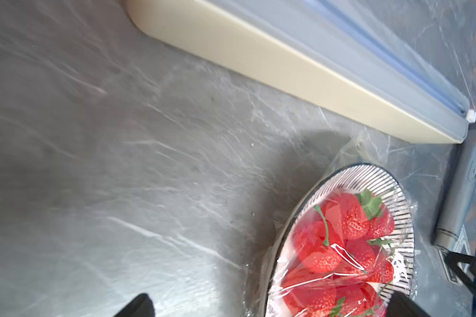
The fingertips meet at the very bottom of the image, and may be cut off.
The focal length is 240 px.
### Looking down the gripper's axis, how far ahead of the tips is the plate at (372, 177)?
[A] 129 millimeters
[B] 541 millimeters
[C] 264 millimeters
[A] 129 millimeters

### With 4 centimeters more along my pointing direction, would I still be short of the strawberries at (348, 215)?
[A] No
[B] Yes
[B] Yes

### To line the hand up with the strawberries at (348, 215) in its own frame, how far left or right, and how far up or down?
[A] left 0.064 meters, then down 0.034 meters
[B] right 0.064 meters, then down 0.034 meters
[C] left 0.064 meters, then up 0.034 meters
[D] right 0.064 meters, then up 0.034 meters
[B] right 0.064 meters, then down 0.034 meters

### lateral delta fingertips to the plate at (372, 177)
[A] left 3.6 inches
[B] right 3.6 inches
[B] right 3.6 inches

